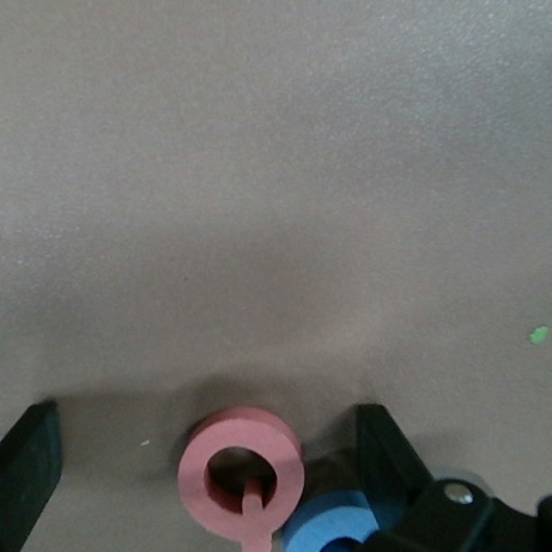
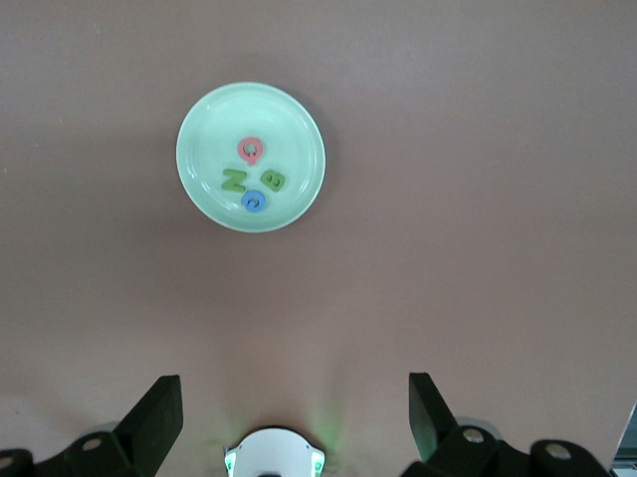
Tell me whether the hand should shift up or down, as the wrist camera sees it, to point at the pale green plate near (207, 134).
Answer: up
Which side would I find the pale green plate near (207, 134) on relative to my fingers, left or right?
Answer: left
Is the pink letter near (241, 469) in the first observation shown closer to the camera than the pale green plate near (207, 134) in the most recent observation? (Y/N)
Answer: Y
